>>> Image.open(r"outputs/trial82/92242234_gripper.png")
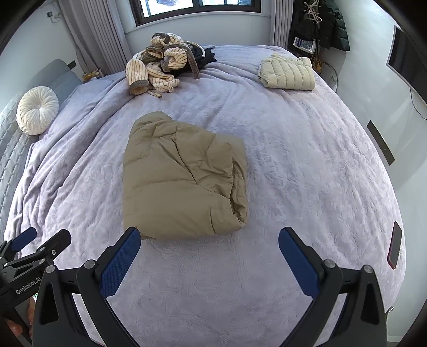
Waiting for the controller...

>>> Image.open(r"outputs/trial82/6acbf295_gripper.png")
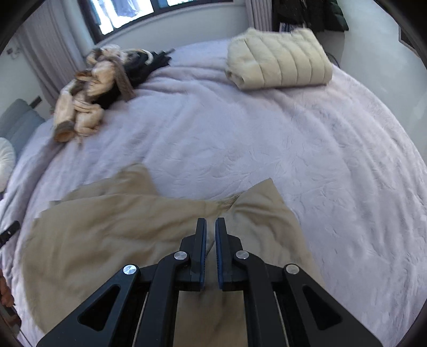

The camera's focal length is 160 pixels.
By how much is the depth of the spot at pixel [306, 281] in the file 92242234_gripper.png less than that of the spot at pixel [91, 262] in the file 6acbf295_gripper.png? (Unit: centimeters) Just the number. 6.2
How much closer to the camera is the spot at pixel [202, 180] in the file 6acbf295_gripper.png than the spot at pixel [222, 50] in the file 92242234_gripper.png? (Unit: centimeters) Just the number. 69.3
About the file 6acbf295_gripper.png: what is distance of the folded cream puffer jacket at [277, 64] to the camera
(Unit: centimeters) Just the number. 26.2
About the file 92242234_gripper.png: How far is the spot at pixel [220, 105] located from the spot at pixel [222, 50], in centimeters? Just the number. 74.4
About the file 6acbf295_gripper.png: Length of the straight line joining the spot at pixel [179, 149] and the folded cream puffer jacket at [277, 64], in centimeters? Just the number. 27.8
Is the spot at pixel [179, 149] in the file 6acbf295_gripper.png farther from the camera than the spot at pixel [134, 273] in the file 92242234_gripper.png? No.
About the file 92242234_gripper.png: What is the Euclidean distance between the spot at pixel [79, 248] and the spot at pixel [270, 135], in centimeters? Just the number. 72.0
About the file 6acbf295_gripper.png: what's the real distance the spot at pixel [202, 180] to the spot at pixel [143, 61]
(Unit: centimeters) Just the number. 59.1
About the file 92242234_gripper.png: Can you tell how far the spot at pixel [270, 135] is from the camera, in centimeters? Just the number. 49.0
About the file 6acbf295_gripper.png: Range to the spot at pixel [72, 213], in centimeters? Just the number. 14.9
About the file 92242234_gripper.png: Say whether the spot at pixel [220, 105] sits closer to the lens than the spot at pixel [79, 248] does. No.
